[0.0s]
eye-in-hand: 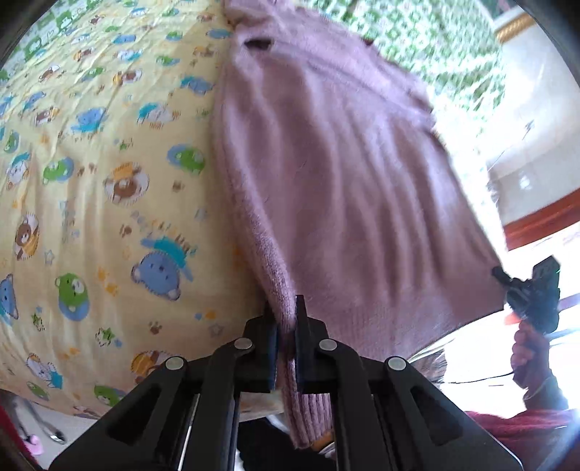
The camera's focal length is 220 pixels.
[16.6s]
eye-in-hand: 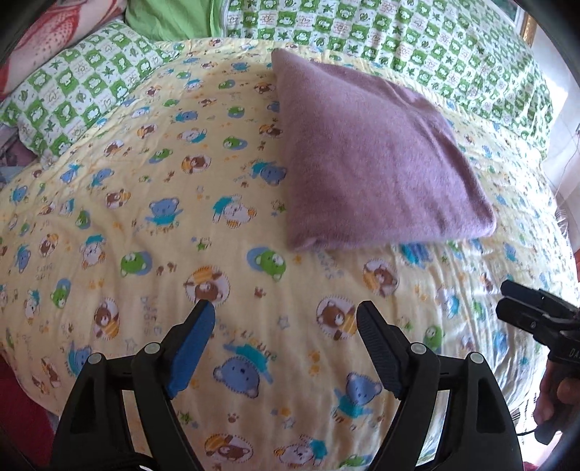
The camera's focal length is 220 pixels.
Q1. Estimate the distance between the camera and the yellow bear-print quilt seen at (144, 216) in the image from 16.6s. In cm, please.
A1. 17.6

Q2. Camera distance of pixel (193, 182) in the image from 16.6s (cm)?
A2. 20.4

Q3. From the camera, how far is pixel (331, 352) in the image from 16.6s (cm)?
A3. 14.0

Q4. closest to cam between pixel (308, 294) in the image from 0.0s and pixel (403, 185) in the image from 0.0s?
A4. pixel (308, 294) in the image from 0.0s

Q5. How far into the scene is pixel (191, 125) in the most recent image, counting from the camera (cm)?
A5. 24.9

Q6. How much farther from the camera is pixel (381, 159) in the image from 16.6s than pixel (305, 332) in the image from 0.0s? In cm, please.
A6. 9.3

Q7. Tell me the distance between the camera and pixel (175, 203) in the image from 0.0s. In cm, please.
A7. 15.0

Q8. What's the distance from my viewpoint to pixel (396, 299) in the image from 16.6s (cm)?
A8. 16.5

